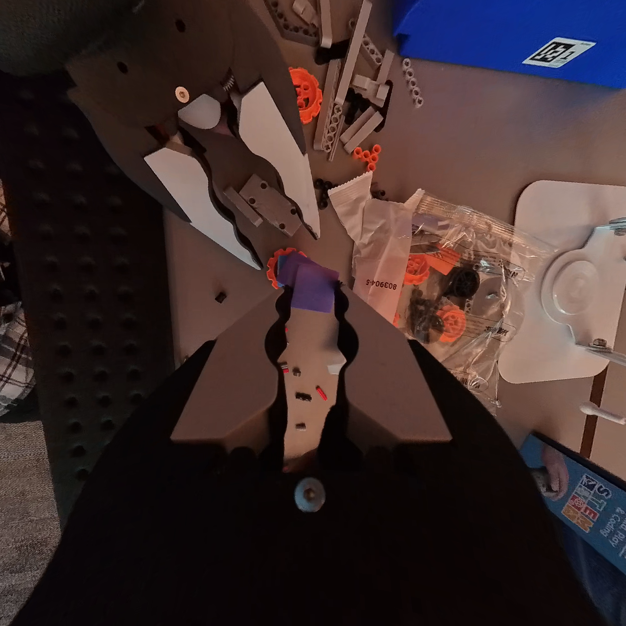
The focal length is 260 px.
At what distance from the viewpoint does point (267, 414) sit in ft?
0.226

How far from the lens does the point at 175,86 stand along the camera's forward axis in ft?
0.396

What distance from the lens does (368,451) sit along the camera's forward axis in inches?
2.37

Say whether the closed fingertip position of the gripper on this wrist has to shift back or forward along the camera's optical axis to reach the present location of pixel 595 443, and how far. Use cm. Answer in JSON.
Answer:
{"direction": "forward", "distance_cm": 20.9}

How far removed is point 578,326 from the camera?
0.312 meters

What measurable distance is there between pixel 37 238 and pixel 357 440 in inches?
10.05

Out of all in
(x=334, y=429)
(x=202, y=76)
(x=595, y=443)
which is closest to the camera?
(x=202, y=76)

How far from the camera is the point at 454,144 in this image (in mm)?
257

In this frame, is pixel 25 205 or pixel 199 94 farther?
pixel 25 205

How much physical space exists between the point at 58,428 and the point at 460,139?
440 millimetres

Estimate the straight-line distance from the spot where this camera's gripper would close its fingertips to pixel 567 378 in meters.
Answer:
0.373

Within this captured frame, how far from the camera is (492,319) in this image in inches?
9.78

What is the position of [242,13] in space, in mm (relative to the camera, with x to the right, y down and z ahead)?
(-30, -129, 113)

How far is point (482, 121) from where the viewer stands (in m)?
0.258

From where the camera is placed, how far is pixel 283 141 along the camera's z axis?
0.150 meters

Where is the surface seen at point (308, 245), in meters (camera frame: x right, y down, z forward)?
(-0.004, -0.063, 0.246)

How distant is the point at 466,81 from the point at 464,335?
0.241 meters

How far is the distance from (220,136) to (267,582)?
26.7 centimetres

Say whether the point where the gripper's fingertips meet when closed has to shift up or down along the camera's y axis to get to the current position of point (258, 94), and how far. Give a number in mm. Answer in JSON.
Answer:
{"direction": "up", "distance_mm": 96}

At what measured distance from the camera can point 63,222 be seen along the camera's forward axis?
190 mm

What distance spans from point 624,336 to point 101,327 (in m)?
0.582

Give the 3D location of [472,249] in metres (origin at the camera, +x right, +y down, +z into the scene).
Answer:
(0.155, -0.061, 0.256)

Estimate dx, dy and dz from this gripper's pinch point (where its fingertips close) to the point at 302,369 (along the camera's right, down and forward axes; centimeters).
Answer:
(-1.1, 7.1, 11.2)

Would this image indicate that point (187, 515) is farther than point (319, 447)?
No

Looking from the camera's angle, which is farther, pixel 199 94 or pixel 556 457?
pixel 556 457

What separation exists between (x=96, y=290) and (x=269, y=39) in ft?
0.650

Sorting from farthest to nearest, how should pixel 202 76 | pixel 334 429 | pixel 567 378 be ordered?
pixel 567 378 > pixel 334 429 > pixel 202 76
